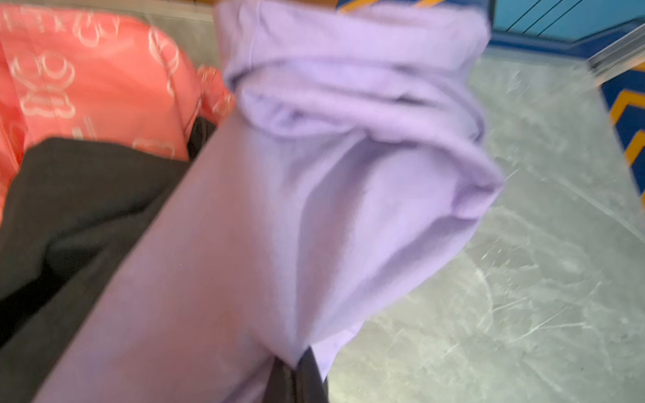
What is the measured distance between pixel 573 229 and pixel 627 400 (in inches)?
8.58

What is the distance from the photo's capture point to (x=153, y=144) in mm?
240

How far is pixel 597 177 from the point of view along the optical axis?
0.56 m

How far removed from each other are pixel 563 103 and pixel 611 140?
0.11 metres

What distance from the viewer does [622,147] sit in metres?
0.60

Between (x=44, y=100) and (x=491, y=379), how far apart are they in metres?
0.53

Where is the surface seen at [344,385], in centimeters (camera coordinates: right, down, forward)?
(2.2, 18.4, 33.6)

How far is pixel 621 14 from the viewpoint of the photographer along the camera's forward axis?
560 mm

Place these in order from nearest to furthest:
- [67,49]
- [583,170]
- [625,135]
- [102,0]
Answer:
[67,49]
[102,0]
[583,170]
[625,135]

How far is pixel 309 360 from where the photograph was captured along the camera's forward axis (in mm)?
85

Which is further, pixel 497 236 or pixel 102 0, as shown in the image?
pixel 497 236

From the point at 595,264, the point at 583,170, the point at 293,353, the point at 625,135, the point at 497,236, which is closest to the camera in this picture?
the point at 293,353

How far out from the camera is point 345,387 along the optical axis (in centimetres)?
33.6

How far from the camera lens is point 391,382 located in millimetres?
354

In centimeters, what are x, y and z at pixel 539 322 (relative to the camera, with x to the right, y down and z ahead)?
(28.9, 15.2, 44.1)

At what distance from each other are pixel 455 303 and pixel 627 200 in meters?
0.40

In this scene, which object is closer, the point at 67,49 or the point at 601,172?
the point at 67,49

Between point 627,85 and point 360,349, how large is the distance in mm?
731

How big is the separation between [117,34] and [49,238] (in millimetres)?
210

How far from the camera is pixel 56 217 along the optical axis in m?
0.13

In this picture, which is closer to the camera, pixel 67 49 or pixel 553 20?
pixel 67 49

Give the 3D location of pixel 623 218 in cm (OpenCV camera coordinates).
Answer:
(49.5, 2.5, 55.0)

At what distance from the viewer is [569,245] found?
0.49 metres
